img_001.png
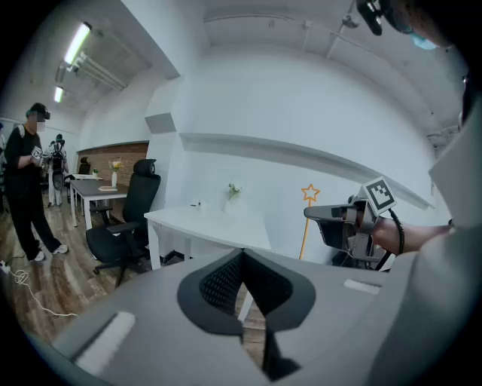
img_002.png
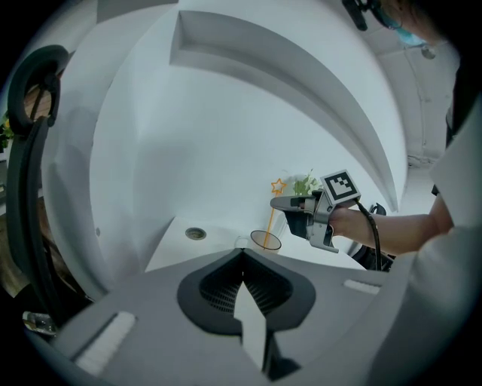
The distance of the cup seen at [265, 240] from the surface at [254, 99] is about 0.479 m.
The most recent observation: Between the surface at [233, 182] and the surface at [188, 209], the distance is 0.201 m.
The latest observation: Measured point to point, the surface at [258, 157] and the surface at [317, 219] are 0.305 m apart.
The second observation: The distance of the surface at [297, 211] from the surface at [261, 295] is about 0.209 m.
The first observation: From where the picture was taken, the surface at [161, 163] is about 1.013 m away.
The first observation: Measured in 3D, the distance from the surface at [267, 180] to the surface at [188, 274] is 1.065 m.
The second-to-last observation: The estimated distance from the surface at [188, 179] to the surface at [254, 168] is 0.722 m.
